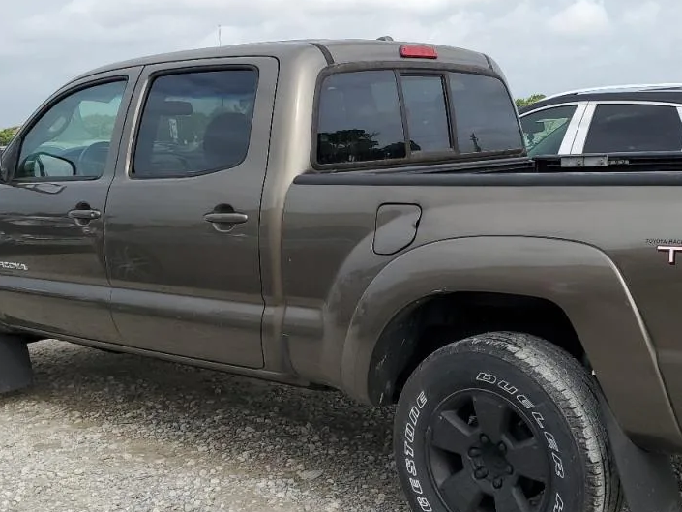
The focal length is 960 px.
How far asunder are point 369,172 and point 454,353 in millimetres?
855

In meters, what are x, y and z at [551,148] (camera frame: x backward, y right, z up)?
(-7.08, 1.56, 0.80)

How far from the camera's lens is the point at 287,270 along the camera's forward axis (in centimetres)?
368

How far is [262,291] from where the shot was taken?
12.4ft

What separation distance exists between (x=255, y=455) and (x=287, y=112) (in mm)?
1677

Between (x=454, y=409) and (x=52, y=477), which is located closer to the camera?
(x=454, y=409)

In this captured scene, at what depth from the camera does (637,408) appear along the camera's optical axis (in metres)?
2.77

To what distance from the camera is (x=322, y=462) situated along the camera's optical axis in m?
4.40

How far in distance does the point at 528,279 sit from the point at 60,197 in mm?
2636

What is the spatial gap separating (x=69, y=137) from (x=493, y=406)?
9.12ft

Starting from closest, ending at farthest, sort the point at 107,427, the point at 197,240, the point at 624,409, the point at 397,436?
the point at 624,409, the point at 397,436, the point at 197,240, the point at 107,427

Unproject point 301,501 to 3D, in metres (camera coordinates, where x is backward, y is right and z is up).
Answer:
(-3.96, -0.16, -1.01)

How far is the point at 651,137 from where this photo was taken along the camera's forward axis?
6.68m

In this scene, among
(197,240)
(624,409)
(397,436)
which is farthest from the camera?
(197,240)

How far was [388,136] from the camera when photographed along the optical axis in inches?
162

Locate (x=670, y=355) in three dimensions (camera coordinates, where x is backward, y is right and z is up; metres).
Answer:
(-2.67, 0.94, -0.28)

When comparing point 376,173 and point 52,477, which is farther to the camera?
point 52,477

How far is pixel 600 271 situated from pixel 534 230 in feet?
0.86

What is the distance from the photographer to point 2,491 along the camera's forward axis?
426 cm

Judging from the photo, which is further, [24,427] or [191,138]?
[24,427]

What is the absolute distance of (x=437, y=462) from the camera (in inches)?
128

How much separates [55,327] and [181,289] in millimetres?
1103

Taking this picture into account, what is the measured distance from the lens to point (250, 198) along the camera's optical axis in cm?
378
